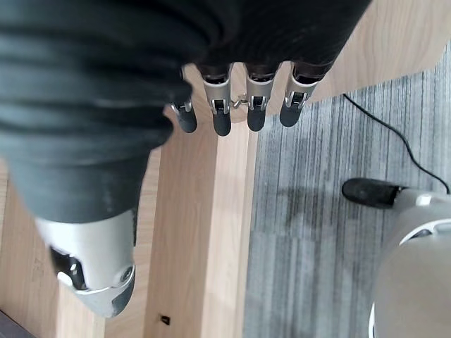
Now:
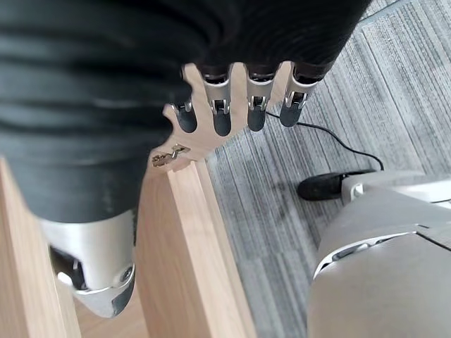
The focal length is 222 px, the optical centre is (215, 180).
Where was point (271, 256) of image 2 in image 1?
[287, 238]
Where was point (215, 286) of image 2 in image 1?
[224, 243]
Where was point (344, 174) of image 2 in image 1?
[401, 187]
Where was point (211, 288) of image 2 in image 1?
[220, 242]
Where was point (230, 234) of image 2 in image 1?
[254, 204]
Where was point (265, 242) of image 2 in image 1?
[286, 223]
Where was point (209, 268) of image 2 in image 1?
[225, 225]
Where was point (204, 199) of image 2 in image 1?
[244, 161]
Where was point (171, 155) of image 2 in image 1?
[231, 105]
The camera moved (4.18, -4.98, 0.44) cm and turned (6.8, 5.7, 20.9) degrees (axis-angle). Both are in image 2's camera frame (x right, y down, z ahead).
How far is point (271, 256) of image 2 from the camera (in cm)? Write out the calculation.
Match in image 1: (287, 238)
Lens distortion: small
Corrected for the turn = (287, 238) rotated by (-6.8, -5.7, -20.9) degrees = (286, 238)
Shift in y = 238 - 256 = -18 px
Pixels from centre = 238 - 180 = 58 px
Depth = (focal length × move down - pixels from centre × move ahead) / shift = (222 × (-4.98) - 58 × 0.44) / (-18) = (-1105.56 - 25.52) / (-18) = -1131.08 / (-18) = 62.8 cm
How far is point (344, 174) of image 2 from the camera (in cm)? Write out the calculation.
Match in image 1: (401, 187)
Lens distortion: small
Corrected for the turn = (401, 187) rotated by (-6.8, -5.7, -20.9) degrees = (361, 153)
Shift in y = 153 - 174 = -21 px
Pixels from centre = 153 - 180 = -27 px
Depth = (focal length × move down - pixels from centre × move ahead) / shift = (222 × (-4.98) - (-27) × 0.44) / (-21) = (-1105.56 - (-11.88)) / (-21) = -1093.68 / (-21) = 52.1 cm
